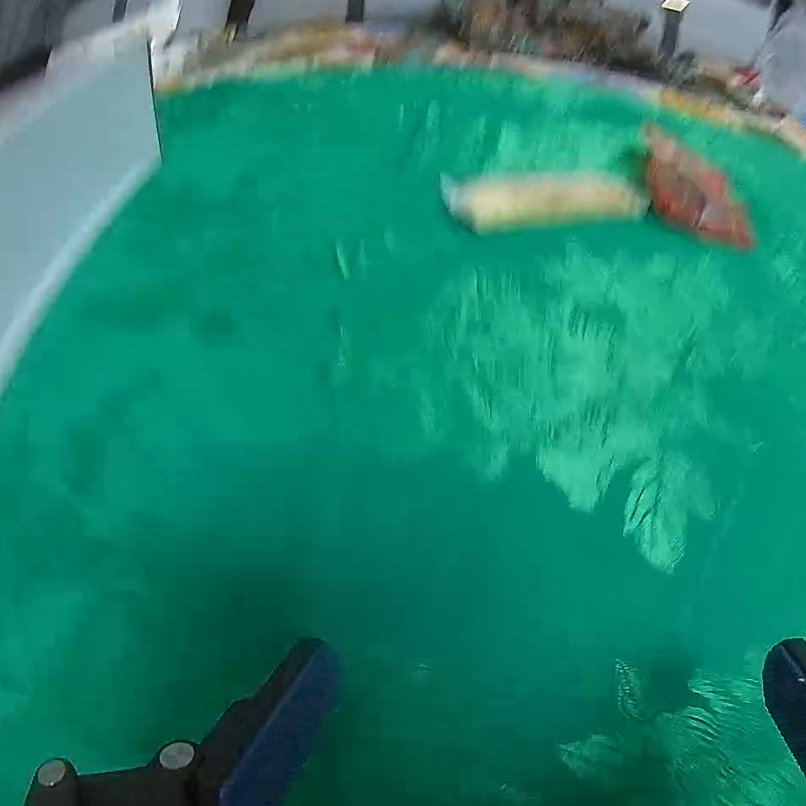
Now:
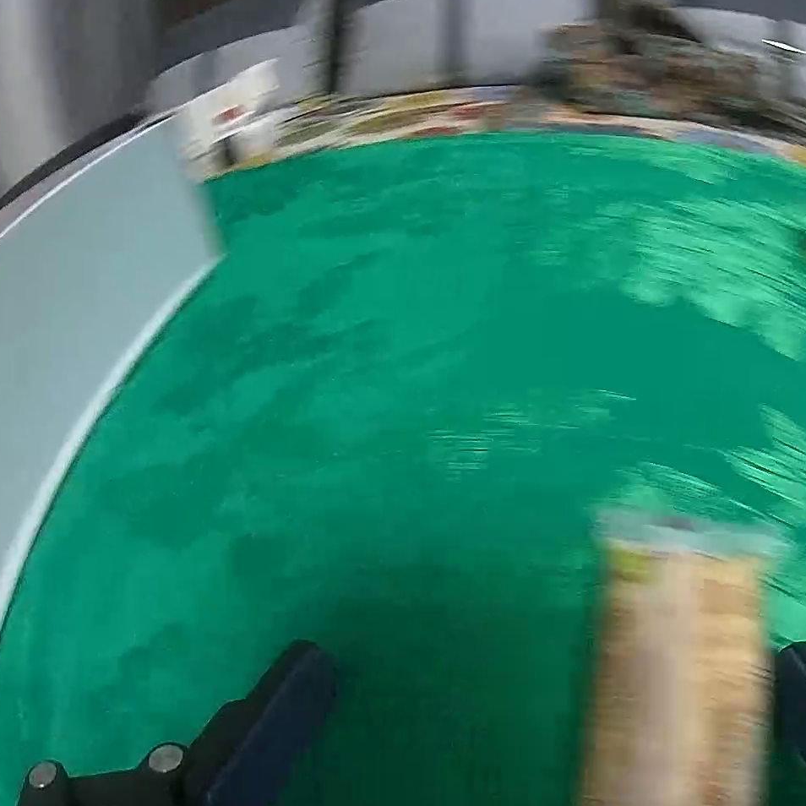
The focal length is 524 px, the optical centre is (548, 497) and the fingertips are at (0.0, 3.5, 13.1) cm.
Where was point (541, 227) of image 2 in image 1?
[424, 151]
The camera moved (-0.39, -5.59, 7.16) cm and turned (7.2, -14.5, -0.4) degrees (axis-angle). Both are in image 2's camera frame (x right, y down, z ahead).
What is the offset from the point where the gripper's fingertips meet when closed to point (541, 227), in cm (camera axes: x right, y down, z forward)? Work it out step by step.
Match in image 1: (424, 151)
Lens distortion: too large to triangulate
Depth by eye ~ 23.3 cm
Right of the camera ~ -0.4 cm
Down from the camera ~ -13.2 cm
From the fingertips = (right, down, depth) - fingertips = (-0.4, -13.2, 23.3) - (0.0, 3.5, 13.1) = (-0.4, -16.7, 10.2) cm
Would the fingertips close on that exact spot? no
